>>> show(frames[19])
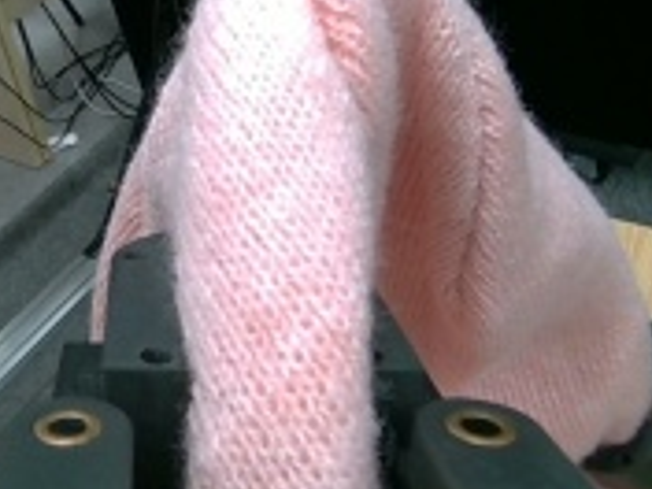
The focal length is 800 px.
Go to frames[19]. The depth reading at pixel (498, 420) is 7.8 centimeters.
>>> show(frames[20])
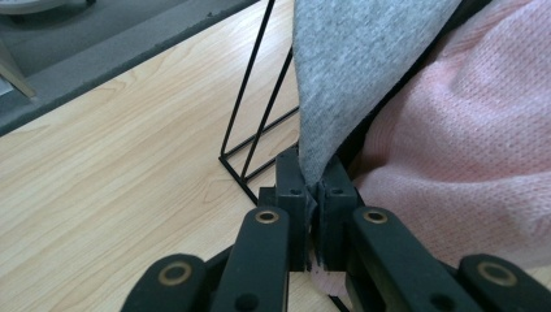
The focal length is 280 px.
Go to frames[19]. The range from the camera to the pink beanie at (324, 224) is 8.4 centimeters.
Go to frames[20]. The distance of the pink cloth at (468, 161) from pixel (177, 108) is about 25.5 centimeters.
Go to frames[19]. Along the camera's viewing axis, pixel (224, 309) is 8.2 centimeters out.
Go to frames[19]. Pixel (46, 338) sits 131.8 centimeters from the camera.
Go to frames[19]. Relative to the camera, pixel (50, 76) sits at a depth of 193.5 centimeters.
